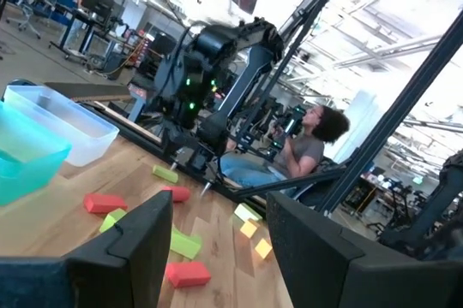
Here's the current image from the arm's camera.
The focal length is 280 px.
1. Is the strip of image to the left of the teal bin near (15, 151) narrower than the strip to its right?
Yes.
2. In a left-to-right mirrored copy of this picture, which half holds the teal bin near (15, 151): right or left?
Right.
